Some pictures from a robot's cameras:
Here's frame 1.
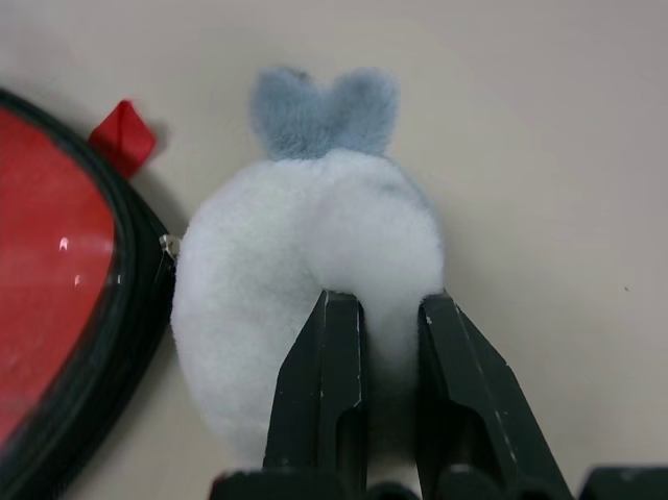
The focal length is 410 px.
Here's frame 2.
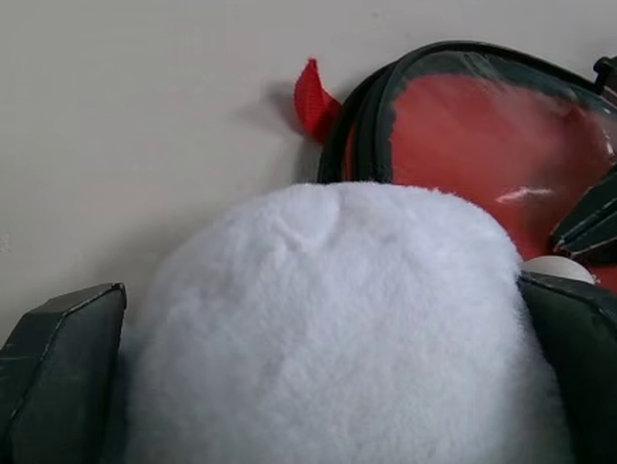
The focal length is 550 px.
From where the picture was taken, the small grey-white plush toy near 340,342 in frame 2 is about 3.0 inches away.
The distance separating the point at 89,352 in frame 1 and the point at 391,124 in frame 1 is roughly 4.8 inches.
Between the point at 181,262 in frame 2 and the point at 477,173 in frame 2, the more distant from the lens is the point at 477,173 in frame 2.
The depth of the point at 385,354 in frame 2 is 3.0 inches.
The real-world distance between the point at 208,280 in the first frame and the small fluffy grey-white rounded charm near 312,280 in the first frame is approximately 1.0 inches.
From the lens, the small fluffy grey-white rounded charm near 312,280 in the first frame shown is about 3.6 inches away.
